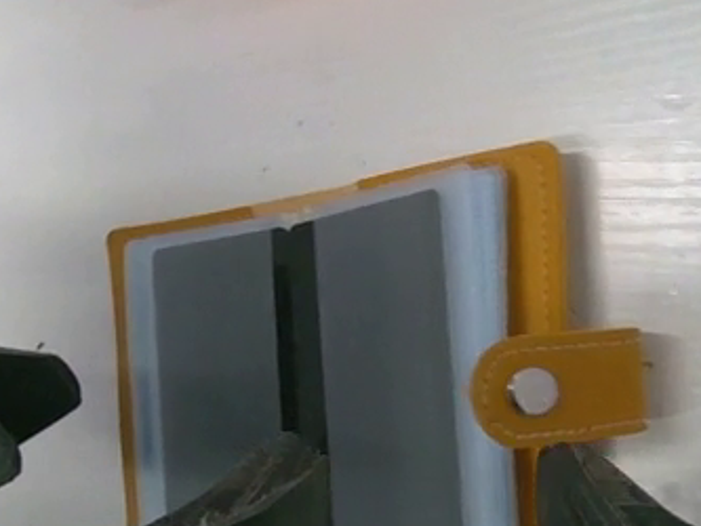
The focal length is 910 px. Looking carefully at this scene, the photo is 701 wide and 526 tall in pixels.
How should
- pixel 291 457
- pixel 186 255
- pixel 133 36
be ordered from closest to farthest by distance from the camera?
pixel 291 457, pixel 186 255, pixel 133 36

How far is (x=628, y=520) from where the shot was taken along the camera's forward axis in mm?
99

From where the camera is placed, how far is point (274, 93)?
0.881 ft

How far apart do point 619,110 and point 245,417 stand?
13.0 centimetres

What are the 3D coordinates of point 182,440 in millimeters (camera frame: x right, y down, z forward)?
(-49, 53, 271)

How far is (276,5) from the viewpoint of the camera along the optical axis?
270 millimetres

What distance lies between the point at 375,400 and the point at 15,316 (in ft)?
0.57

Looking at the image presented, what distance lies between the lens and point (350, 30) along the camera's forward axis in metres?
0.25

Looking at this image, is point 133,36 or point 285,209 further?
point 133,36

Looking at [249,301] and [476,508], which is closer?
[476,508]

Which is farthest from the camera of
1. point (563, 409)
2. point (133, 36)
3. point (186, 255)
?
point (133, 36)

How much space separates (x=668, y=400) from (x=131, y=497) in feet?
0.58

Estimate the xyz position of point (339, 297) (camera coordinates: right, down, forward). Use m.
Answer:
(-0.002, 0.009, 0.234)

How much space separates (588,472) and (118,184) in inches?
8.90

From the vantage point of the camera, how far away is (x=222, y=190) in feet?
0.92

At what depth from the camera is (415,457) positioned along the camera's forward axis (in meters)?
0.21

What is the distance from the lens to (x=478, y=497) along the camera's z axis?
20.1 centimetres

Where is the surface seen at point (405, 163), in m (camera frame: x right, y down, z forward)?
(0.015, -0.025, 0.238)

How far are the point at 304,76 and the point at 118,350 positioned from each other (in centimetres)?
10.8

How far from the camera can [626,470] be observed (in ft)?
0.63

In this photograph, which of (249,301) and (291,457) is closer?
(291,457)

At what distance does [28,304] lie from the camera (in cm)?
33.9

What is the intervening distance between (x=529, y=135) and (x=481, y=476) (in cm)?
8.0
